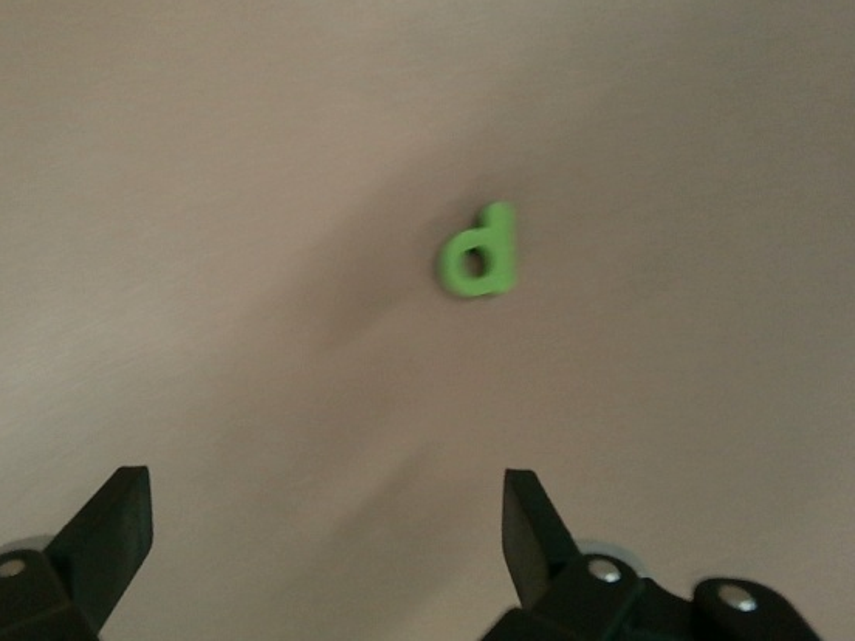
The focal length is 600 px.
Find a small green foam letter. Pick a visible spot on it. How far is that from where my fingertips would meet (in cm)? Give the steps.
Where the fingertips would meet: pixel (326, 502), depth ~ 16.4 cm
Small green foam letter: pixel (491, 239), depth ~ 21.2 cm
Ahead = object depth - fingertip depth = 21.2 - 16.4 = 4.8 cm
Right of the fingertips ~ 5.5 cm
Down from the fingertips ~ -7.5 cm
Distance = sqrt(ahead**2 + right**2 + down**2) = sqrt(4.8**2 + 5.5**2 + (-7.5)**2) = 10.5 cm
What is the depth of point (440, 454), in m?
0.23
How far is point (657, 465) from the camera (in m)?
0.23
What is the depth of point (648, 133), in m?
0.21
